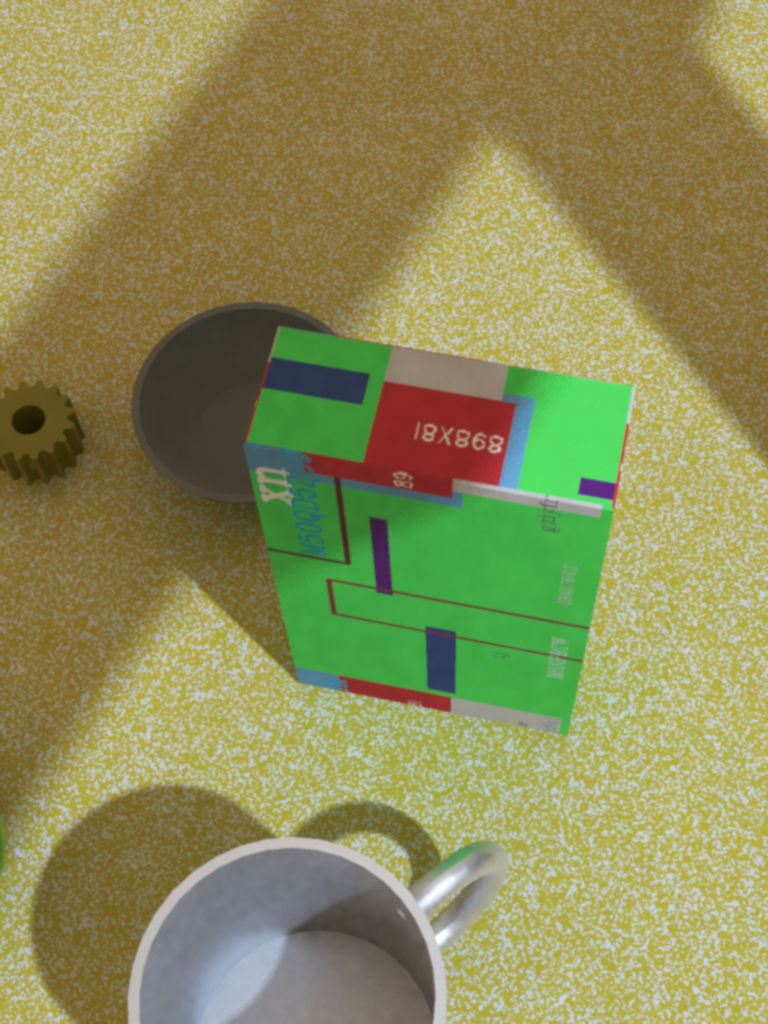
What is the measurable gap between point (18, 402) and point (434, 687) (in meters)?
0.200

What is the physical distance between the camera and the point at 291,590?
20.06 inches

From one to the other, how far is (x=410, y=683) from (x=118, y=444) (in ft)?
0.529

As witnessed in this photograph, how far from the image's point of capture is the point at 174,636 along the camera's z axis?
0.597m

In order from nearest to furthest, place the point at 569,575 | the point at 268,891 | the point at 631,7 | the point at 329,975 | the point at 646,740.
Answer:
the point at 569,575 → the point at 268,891 → the point at 329,975 → the point at 646,740 → the point at 631,7

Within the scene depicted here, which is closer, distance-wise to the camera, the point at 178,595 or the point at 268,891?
the point at 268,891

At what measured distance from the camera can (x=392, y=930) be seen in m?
0.495

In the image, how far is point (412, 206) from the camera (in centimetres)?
68.2

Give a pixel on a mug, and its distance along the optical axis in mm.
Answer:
(308,937), 542 mm

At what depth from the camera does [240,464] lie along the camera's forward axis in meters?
0.624

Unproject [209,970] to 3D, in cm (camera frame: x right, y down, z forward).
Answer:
(-5.6, 14.7, 51.4)

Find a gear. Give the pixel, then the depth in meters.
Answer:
[38,433], 0.615 meters

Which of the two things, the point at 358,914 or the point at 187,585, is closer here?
the point at 358,914

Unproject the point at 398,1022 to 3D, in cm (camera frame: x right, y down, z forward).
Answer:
(0.5, 16.8, 52.8)

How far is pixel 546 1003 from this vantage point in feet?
1.749

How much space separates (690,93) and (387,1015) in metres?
0.413

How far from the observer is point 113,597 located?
60.5cm

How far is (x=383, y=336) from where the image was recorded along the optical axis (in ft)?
2.143

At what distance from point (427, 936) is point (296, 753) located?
15.0cm
